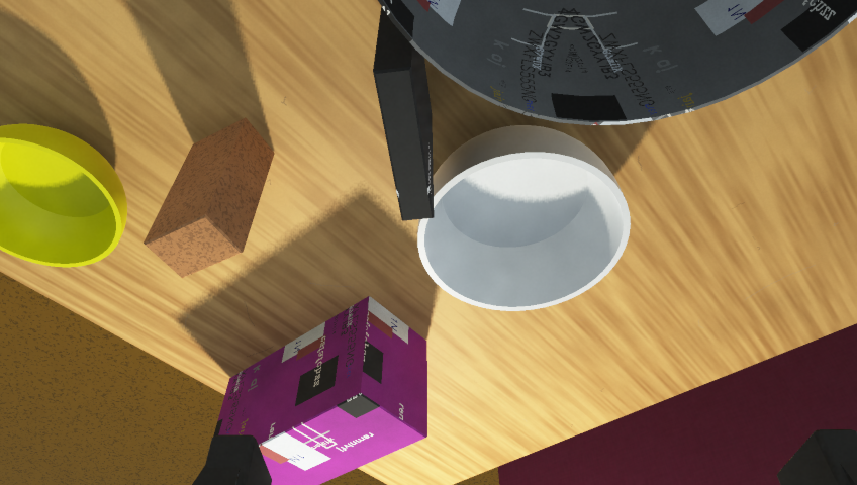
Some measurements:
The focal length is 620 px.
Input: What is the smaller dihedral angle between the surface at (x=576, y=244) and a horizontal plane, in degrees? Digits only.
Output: 69
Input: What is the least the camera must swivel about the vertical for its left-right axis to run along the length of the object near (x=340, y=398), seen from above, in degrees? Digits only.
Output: 39
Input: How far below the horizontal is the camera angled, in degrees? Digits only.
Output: 48
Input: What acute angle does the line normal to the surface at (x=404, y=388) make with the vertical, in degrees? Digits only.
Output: 90
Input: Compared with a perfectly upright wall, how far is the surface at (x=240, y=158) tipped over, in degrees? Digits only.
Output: 0
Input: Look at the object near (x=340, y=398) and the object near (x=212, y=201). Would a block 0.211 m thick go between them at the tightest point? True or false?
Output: false
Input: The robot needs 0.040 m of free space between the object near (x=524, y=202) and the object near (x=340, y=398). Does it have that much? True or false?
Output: true
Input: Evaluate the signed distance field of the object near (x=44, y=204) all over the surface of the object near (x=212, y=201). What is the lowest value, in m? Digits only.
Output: 0.033
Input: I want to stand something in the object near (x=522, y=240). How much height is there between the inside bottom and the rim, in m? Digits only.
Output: 0.038
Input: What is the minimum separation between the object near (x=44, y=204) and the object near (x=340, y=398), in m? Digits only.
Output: 0.136
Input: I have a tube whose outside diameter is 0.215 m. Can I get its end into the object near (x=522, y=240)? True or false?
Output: false
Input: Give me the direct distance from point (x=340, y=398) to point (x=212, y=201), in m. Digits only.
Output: 0.146
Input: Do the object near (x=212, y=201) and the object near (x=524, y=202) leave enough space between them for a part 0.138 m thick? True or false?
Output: false
